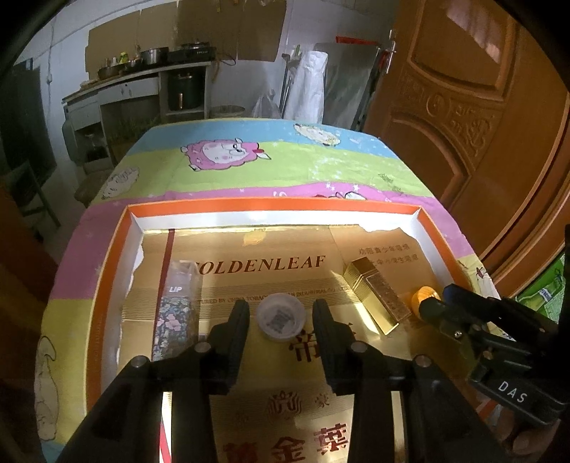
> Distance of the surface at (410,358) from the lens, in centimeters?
Approximately 13.0 centimeters.
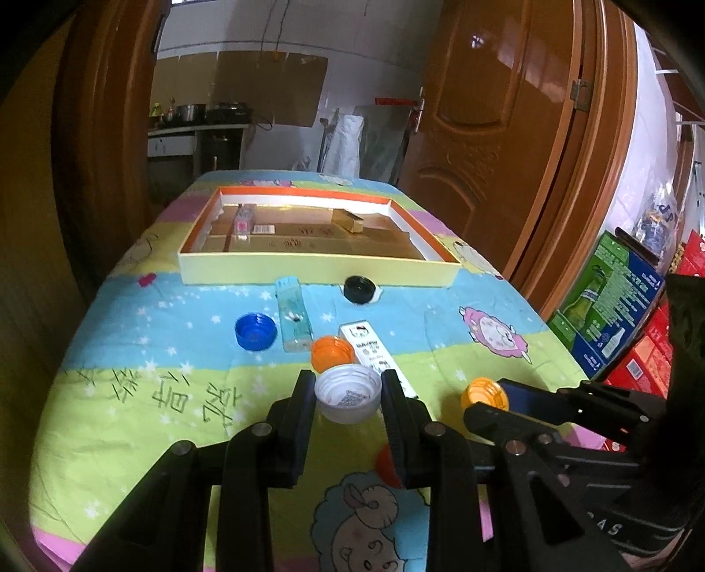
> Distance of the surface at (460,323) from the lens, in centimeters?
Approximately 25.8 centimeters.
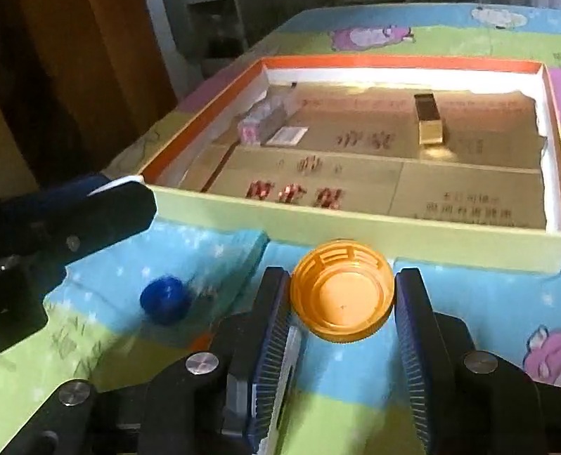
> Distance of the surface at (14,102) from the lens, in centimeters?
Approximately 33.9 centimeters.
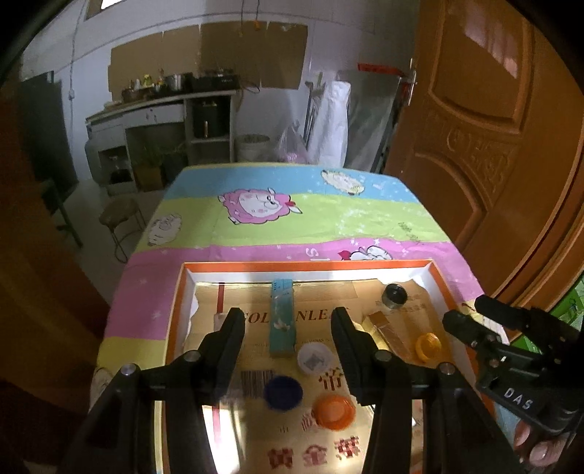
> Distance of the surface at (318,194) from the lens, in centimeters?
Approximately 39.0 centimeters.
